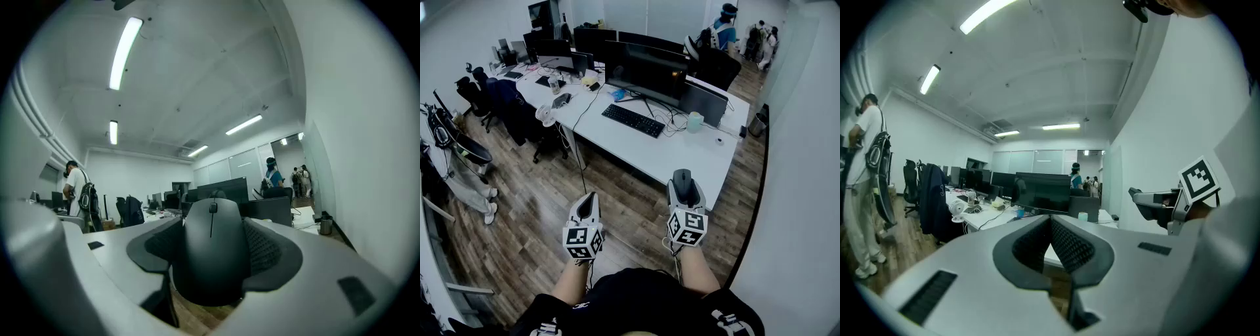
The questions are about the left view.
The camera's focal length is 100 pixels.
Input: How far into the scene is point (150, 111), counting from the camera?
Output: about 2.87 metres
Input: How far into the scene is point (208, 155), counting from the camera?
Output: about 5.56 metres
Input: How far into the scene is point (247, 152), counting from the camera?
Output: about 4.01 metres
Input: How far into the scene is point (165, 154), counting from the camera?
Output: about 5.49 metres
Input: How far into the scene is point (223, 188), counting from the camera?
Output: about 1.01 metres
